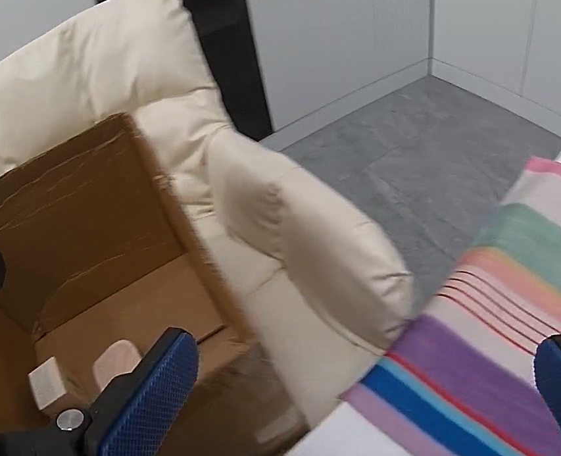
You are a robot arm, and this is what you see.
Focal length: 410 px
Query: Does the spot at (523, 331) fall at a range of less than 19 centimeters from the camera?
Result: no
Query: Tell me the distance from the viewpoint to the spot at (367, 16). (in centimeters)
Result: ~120.2 centimeters
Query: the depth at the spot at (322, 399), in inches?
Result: ~14.9 inches
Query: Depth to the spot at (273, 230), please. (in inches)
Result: ~18.0 inches
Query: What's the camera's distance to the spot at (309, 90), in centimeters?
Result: ~126.6 centimeters
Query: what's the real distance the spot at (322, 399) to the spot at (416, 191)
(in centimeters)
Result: ~85.1 centimeters
